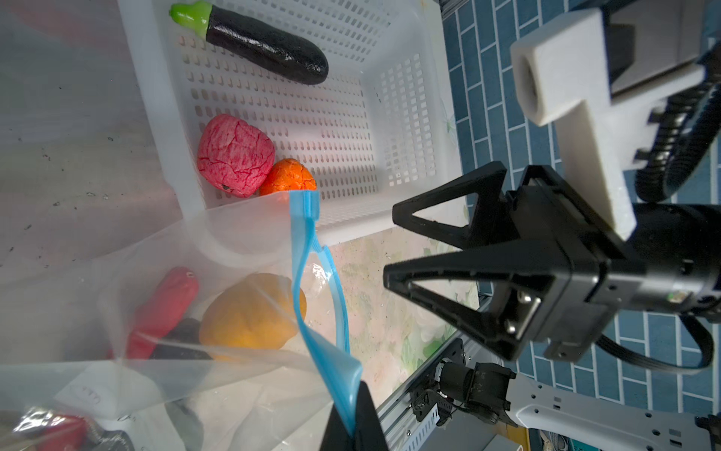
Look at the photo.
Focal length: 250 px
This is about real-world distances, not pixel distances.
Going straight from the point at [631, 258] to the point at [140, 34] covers 0.277m.
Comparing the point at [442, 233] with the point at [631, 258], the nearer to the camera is the point at [631, 258].
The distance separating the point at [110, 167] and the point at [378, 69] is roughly 0.349m.
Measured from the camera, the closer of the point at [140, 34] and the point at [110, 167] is the point at [140, 34].
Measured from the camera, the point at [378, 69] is 0.379m away.
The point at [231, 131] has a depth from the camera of 0.201m.
